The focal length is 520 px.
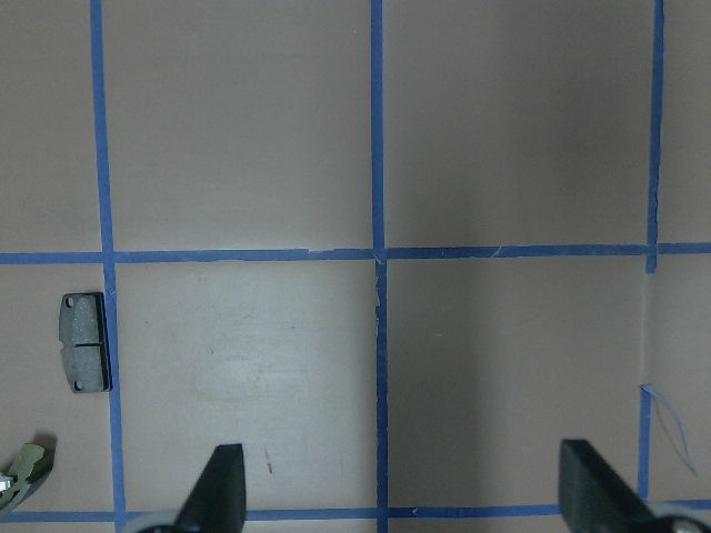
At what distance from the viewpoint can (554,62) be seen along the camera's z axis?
1.464ft

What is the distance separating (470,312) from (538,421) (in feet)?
0.390

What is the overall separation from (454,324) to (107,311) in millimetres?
311

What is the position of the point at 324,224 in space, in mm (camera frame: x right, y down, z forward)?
(-30, -39, 455)

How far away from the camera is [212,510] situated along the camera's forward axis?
0.116 meters

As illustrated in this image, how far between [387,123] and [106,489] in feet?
1.370

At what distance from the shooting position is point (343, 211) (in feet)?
1.492

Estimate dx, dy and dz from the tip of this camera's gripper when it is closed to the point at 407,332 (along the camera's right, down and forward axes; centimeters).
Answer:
(3.1, 0.0, 30.3)

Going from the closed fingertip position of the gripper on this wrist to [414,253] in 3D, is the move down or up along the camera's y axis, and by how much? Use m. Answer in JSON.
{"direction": "up", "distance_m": 0.071}

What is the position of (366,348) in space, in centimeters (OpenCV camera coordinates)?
(0.7, 7.2, 46.4)

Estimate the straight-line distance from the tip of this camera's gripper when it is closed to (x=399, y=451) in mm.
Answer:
331

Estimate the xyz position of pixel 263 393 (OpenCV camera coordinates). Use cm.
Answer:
(-8.6, 11.3, 46.6)

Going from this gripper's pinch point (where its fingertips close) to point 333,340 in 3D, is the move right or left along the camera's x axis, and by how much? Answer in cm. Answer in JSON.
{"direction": "left", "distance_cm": 3.5}

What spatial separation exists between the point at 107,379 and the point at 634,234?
48.6 centimetres

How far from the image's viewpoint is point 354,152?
0.451 metres

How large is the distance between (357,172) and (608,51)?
24.1 centimetres

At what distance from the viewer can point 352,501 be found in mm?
474

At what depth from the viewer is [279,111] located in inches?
17.63

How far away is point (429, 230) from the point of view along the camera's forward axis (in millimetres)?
456

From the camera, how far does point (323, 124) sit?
0.449 m

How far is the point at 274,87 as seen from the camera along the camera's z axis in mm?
446

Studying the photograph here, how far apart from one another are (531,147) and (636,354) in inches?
8.28
